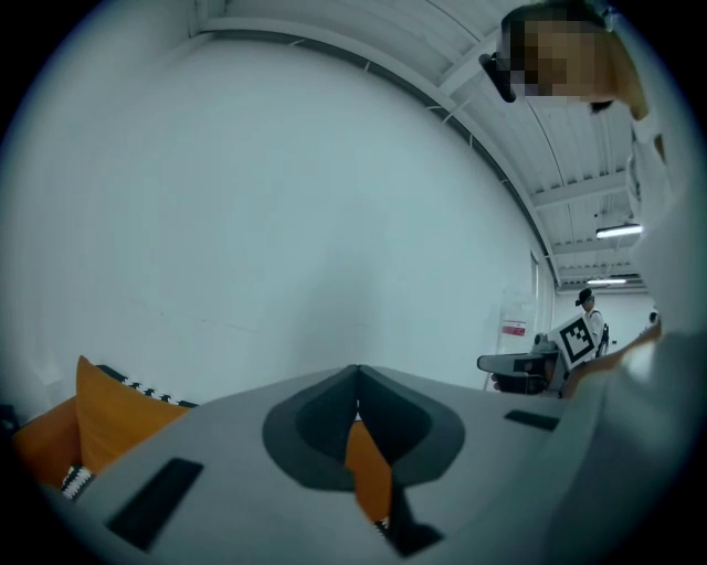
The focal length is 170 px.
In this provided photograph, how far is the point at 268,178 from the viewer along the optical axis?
471 mm

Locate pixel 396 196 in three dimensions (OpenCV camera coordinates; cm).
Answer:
(18.3, -38.0, 67.0)

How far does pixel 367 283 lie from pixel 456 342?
0.630m

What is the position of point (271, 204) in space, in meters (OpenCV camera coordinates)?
(-0.268, -0.255, 0.475)

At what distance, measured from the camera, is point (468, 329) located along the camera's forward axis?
0.834 meters

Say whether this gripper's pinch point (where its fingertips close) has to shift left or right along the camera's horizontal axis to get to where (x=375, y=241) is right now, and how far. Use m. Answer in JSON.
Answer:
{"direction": "right", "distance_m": 0.071}

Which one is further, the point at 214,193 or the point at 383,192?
the point at 383,192

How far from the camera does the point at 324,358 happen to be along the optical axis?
1.722 feet

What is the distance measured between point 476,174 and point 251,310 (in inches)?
67.88

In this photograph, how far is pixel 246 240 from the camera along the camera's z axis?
445mm

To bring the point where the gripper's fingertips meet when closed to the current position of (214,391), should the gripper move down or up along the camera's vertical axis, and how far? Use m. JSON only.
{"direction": "down", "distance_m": 0.284}

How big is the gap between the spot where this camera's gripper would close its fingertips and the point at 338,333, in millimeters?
456

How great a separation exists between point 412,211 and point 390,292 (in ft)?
1.296

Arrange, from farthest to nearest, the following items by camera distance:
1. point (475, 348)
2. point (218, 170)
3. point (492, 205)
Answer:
point (492, 205) > point (475, 348) > point (218, 170)

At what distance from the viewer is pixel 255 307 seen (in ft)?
1.479

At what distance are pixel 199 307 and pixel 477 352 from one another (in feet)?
4.556

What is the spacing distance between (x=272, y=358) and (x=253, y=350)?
0.204ft

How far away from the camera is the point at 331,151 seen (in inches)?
22.18

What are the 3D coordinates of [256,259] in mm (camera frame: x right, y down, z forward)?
(-293, -71, 456)

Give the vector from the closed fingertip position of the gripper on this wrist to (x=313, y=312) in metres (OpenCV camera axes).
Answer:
(-0.139, 0.041, 0.407)

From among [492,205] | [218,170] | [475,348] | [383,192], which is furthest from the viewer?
[492,205]

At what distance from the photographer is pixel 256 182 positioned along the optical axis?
0.455 m

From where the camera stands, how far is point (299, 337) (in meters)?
0.498

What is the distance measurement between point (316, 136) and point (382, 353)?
0.917 meters

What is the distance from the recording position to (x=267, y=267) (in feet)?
1.539

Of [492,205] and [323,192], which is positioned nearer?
[323,192]
